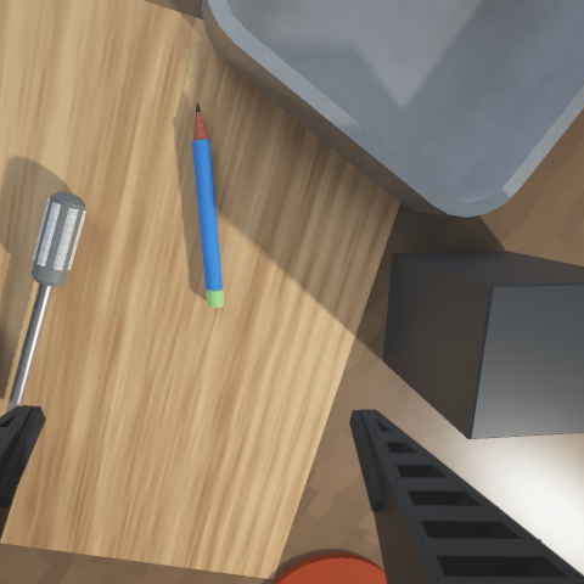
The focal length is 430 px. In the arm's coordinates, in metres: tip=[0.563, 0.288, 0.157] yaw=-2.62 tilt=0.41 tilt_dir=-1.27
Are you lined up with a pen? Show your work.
Pen: at (207, 212)
Where the gripper would land: (194, 313)
Gap right in the picture ≈ 0.007 m
Gap up in the picture ≈ 0.055 m
Picture right, in the arm's axes = (cos(yaw), sin(yaw)) = (cos(-2.62), sin(-2.62)) = (-0.867, -0.498)
Picture up, in the arm's axes = (-sin(yaw), cos(yaw)) = (0.498, -0.867)
Move = gap right × picture right + gap up × picture up = 0.007 × (-0.867, -0.498) + 0.055 × (0.498, -0.867) = (0.021, -0.051) m
Goal = tip + move = (0.563, 0.288) + (0.021, -0.051) = (0.584, 0.237) m
Distance to move = √(0.021² + (-0.051)²) = 0.055 m
Lined up (within 0.02 m)? 0.055 ≥ 0.02, so no
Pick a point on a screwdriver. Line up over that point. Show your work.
Screwdriver: at (49, 274)
Where the gripper would land: (194, 313)
Gap right in the picture ≈ -0.068 m
Gap up in the picture ≈ 0.026 m
Picture right, in the arm's axes = (cos(yaw), sin(yaw)) = (cos(-2.62), sin(-2.62)) = (-0.867, -0.498)
Picture up, in the arm's axes = (-sin(yaw), cos(yaw)) = (0.498, -0.867)
Move = gap right × picture right + gap up × picture up = -0.068 × (-0.867, -0.498) + 0.026 × (0.498, -0.867) = (0.072, 0.011) m
Goal = tip + move = (0.563, 0.288) + (0.072, 0.011) = (0.635, 0.299) m
Distance to move = √(0.072² + 0.011²) = 0.073 m
Lined up before the move (within 0.02 m)? 0.073 ≥ 0.02, so no
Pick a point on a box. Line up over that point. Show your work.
Box: at (507, 341)
Where the gripper would land: (194, 313)
Gap right in the picture ≈ 0.117 m
Gap up in the picture ≈ 0.011 m, after correcting for the viewing angle (in raw pixels, the point is below the landing spot)
Picture right, in the arm's axes = (cos(yaw), sin(yaw)) = (cos(-2.62), sin(-2.62)) = (-0.867, -0.498)
Picture up, in the arm's axes = (-sin(yaw), cos(yaw)) = (0.498, -0.867)
Move = gap right × picture right + gap up × picture up = 0.117 × (-0.867, -0.498) + 0.011 × (0.498, -0.867) = (-0.096, -0.068) m
Goal = tip + move = (0.563, 0.288) + (-0.096, -0.068) = (0.467, 0.220) m
Distance to move = √((-0.096)² + (-0.068)²) = 0.118 m
Lined up before the move (within 0.02 m)? 0.118 ≥ 0.02, so no
